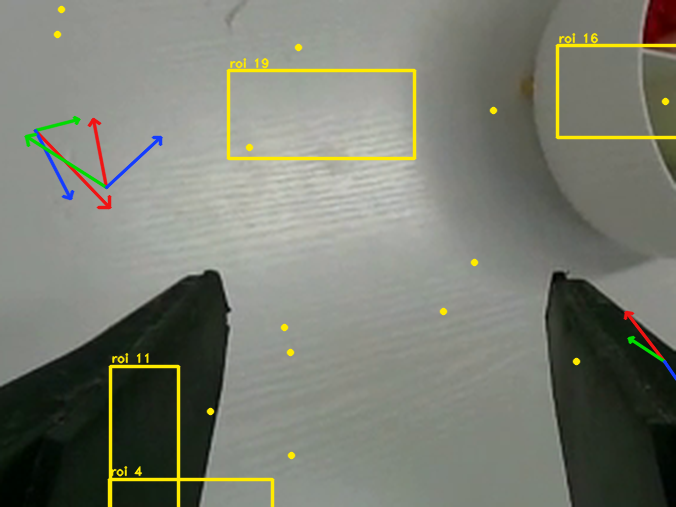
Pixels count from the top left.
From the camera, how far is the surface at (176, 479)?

Somewhere near 12 centimeters.

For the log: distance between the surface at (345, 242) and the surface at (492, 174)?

That's roughly 8 centimeters.

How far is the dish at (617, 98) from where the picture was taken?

34 centimeters or so.

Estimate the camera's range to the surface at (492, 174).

Looks like 41 centimeters.

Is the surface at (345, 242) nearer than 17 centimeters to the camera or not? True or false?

False

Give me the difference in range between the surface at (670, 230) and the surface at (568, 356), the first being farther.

Roughly 23 centimeters.

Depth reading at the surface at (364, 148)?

It's roughly 39 centimeters from the lens.

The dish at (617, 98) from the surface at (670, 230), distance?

I get 6 centimeters.

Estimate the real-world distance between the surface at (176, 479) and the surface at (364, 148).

Best guess: 28 centimeters.

